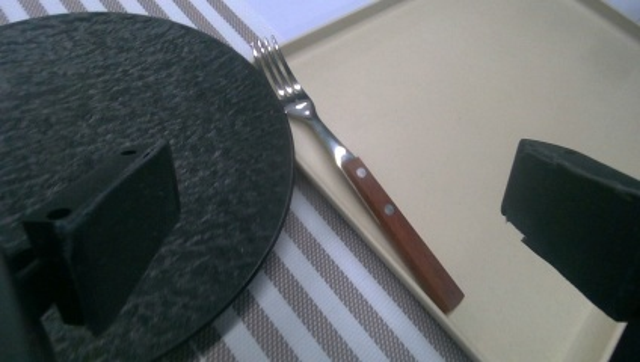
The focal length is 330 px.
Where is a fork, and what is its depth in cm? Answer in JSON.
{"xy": [436, 282], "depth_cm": 17.6}
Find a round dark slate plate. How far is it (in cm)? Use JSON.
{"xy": [118, 79], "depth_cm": 19.8}
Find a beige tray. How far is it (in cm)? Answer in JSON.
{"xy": [447, 79], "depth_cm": 26.5}
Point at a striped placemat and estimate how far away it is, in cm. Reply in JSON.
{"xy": [325, 308], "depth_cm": 17.1}
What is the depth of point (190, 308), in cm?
14.4
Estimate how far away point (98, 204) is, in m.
0.059
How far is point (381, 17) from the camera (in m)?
0.287
